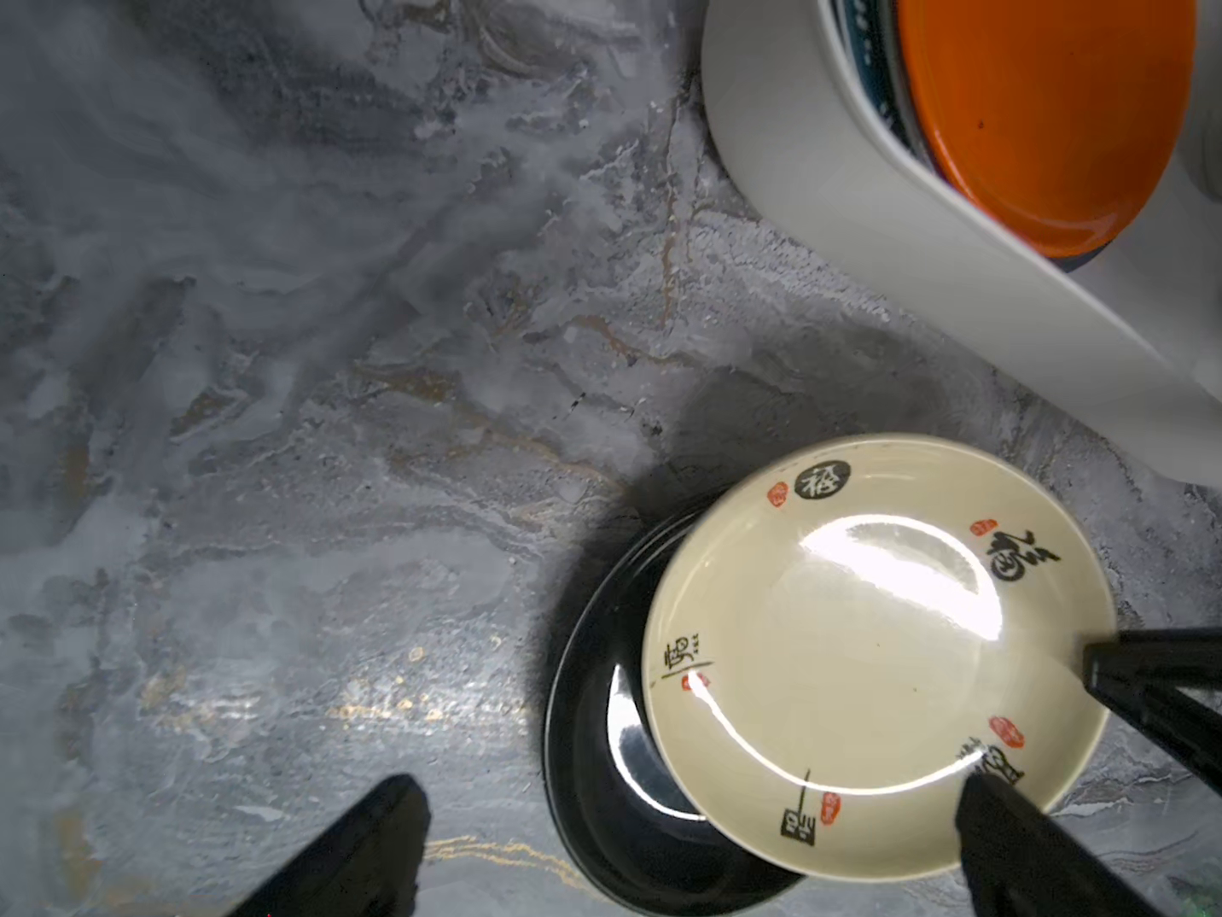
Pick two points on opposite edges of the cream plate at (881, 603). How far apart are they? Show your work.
Physical size ≈ 14.5 cm
Edges: (677, 781), (1079, 529)
Apparent size = sqrt((1079 - 677)^2 + (781 - 529)^2) = 474 px
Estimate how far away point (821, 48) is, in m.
0.121
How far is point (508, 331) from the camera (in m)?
0.175
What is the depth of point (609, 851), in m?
0.192
